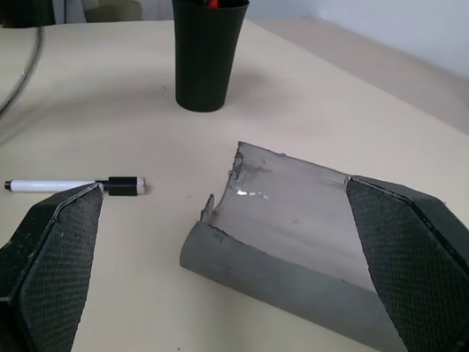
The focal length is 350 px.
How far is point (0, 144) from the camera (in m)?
0.33
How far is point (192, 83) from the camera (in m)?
0.38
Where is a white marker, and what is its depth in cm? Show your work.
Position in the image: (118, 186)
Endpoints: (4, 186), (145, 186)
Size in pixels = 145 - 4 = 141 px
Physical size ~ 11.1 cm
Distance = focal length * physical size / size in pixels = 350 * 11.1 / 141 = 27.6 cm
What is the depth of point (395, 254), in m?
0.08
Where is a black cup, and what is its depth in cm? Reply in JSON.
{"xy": [196, 69], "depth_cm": 36.4}
